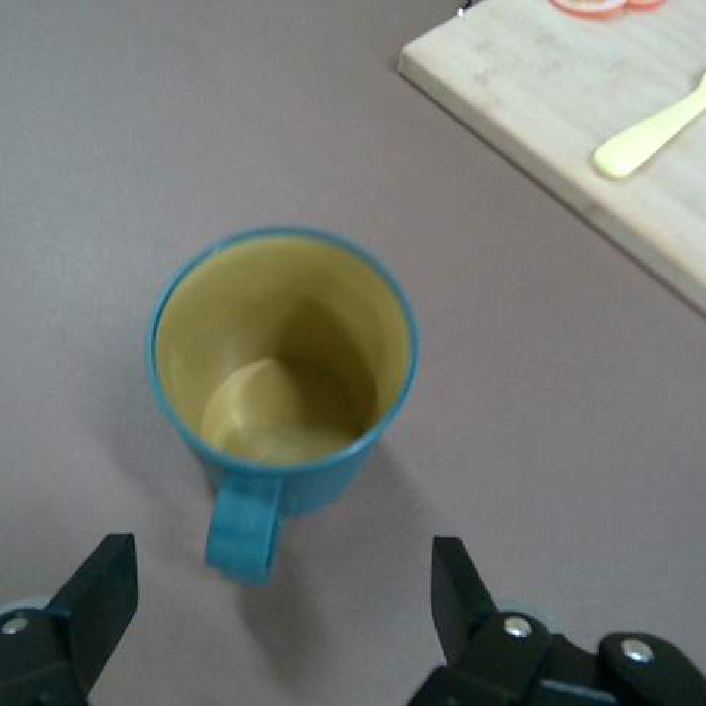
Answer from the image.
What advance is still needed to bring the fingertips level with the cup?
9.5 cm
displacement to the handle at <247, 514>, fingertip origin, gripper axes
1.0 cm left, then 1.9 cm up, then 0.2 cm back
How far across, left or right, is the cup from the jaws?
0.7 cm left
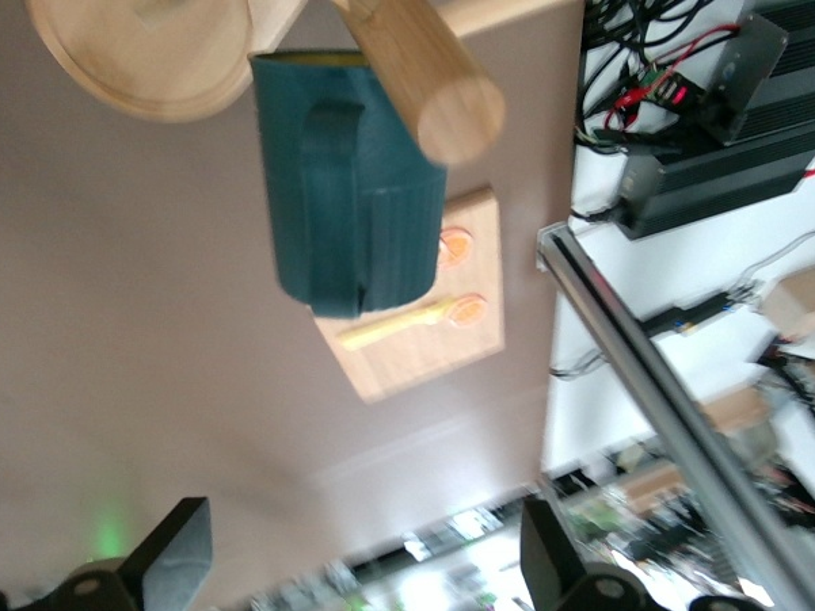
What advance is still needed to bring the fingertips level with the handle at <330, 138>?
1.4 cm
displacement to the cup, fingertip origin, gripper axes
0.4 cm left, then 10.6 cm up, then 2.4 cm forward
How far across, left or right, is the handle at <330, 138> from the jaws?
1.2 cm left
